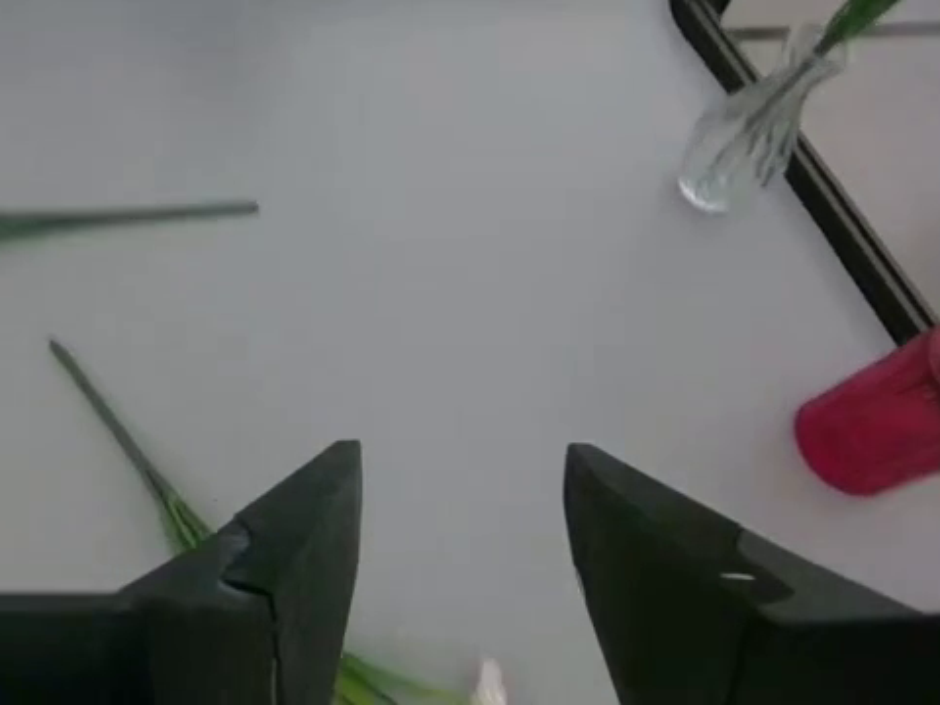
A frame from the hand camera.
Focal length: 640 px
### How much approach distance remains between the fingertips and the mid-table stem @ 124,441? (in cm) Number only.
15.6

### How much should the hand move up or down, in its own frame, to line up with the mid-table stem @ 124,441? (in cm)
down by 8.0

